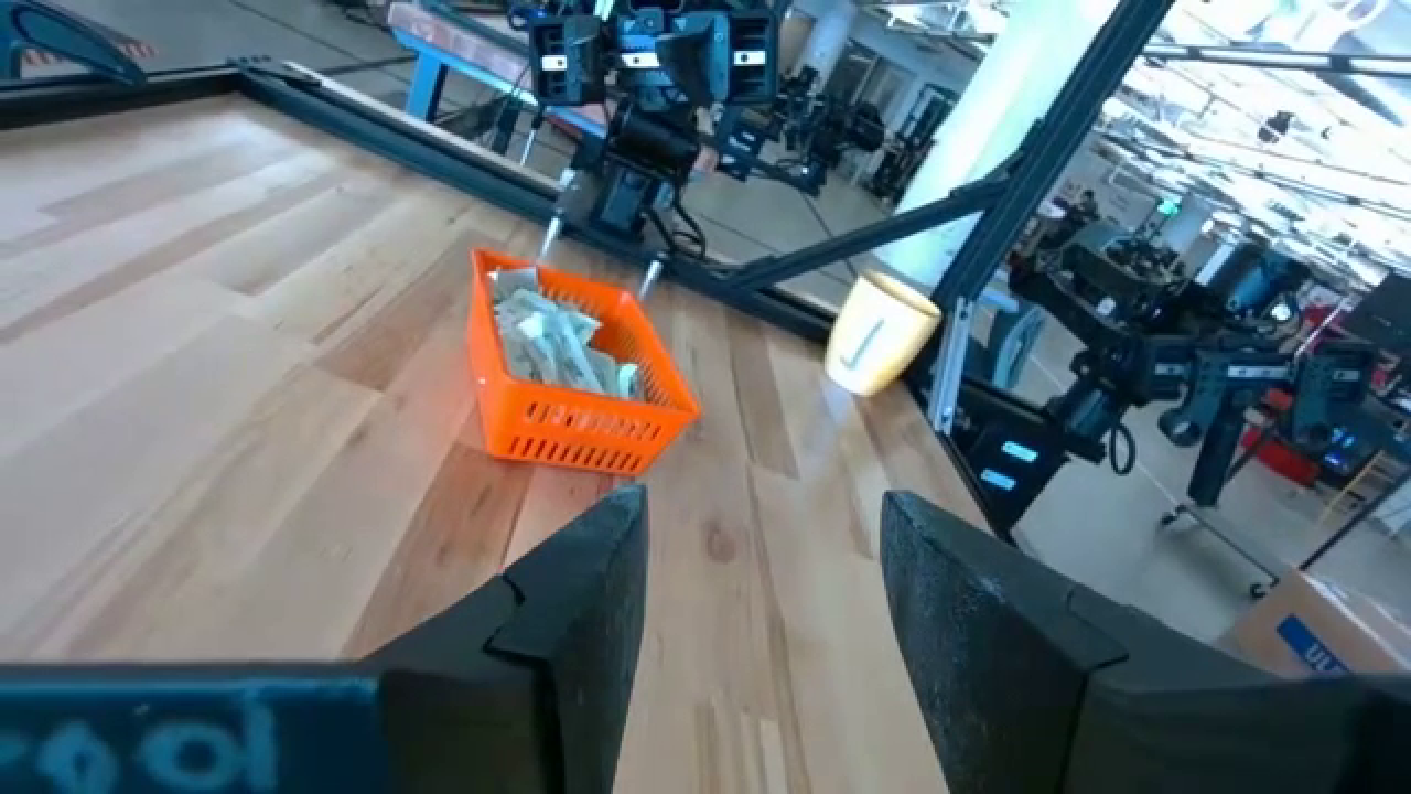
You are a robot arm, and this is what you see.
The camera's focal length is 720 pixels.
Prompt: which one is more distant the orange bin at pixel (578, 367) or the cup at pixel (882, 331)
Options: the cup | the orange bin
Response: the cup

